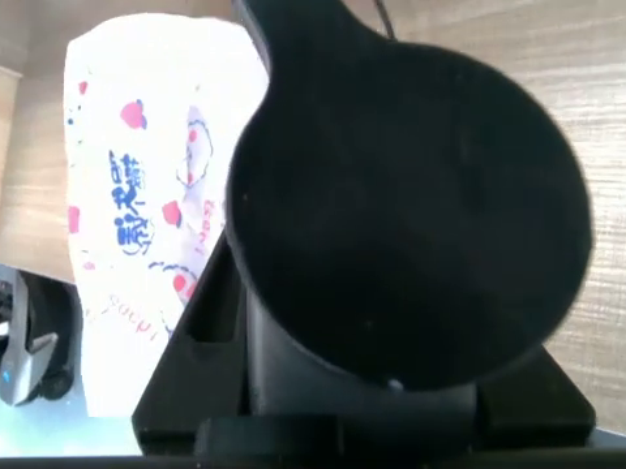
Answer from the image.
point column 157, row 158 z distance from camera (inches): 17.2
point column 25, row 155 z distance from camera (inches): 27.6
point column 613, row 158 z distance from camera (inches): 9.8
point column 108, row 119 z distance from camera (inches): 15.6
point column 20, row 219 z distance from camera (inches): 27.0
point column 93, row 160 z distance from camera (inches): 15.0
